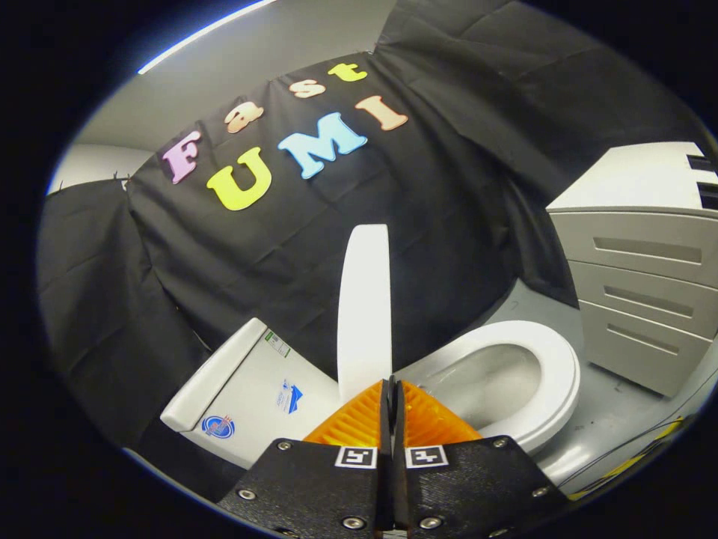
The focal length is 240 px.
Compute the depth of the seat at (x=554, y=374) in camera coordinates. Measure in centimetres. Depth: 23.6 cm.
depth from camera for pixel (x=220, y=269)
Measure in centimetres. 100.0 cm from the camera.
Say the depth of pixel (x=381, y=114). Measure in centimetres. Somewhere near 105.6 cm.
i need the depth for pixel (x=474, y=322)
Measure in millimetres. 1113 mm.
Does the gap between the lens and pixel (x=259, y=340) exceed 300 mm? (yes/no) Yes.
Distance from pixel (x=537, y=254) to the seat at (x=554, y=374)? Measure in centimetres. Roughly 97.1 cm.
